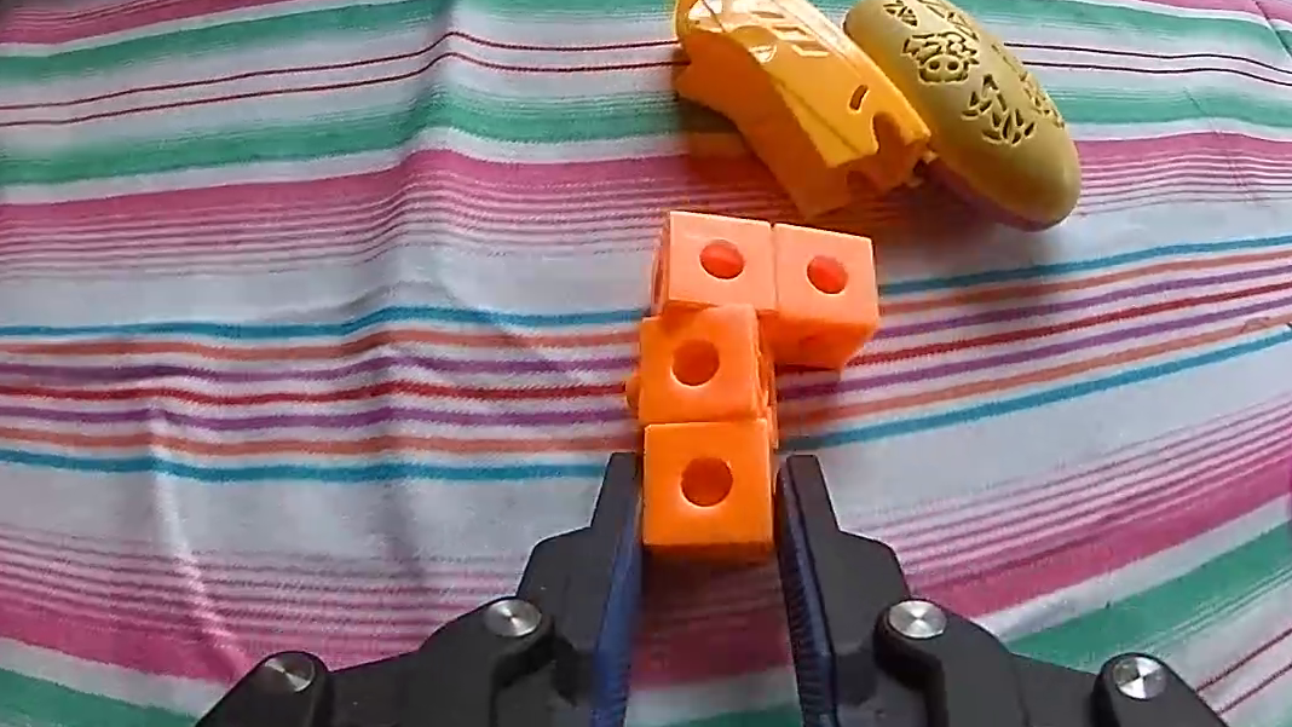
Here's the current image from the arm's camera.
> Set the gripper width for the orange cube at pixel 704,472: how wide is it? (in millimetres)
19 millimeters
> Which one's further back, the orange cube at pixel 704,472 or the striped bedspread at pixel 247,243?
The striped bedspread
